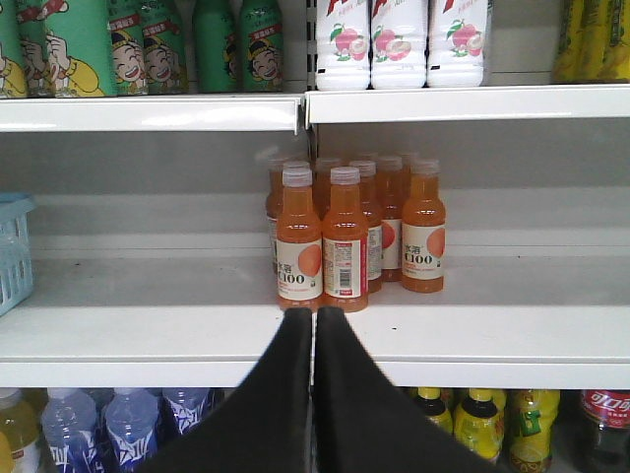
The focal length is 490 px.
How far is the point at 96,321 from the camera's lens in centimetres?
66.6

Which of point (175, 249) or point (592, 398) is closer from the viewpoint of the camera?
point (592, 398)

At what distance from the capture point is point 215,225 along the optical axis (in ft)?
2.911

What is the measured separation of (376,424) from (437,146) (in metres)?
0.808

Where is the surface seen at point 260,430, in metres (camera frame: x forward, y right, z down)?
(0.067, -0.007, 0.028)

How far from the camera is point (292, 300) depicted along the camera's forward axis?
666mm

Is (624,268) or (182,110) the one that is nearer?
(182,110)

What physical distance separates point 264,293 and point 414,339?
248 millimetres

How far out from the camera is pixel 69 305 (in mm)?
714

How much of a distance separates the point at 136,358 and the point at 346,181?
1.099 ft

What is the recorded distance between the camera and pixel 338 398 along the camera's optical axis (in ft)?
0.255

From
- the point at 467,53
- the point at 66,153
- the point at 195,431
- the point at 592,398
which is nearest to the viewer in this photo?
the point at 195,431

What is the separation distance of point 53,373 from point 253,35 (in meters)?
0.525

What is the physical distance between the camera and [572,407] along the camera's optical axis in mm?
802

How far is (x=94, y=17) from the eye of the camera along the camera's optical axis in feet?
1.697

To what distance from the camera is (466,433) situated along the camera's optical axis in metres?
0.663

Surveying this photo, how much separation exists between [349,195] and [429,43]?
0.678 ft

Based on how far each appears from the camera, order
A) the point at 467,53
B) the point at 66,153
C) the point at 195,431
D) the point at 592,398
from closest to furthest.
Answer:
the point at 195,431 → the point at 467,53 → the point at 592,398 → the point at 66,153

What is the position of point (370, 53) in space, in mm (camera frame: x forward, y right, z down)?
(561, 66, -195)

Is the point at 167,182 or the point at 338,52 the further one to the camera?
the point at 167,182

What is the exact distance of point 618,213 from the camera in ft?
2.765

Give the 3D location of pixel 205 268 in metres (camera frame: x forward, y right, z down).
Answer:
(0.843, -0.186, 0.079)

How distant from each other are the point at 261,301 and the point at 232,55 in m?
0.378
